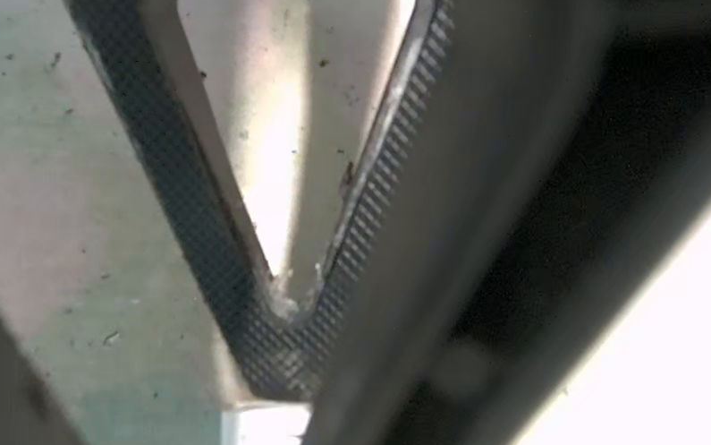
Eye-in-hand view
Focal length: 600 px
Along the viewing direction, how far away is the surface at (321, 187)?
About 0.109 m.
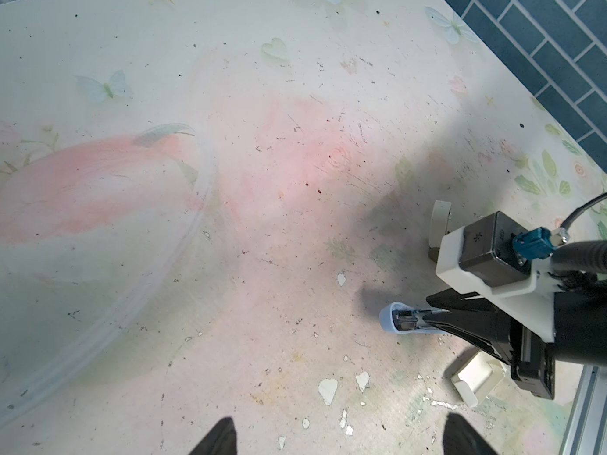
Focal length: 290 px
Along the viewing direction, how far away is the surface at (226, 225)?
About 0.299 m.
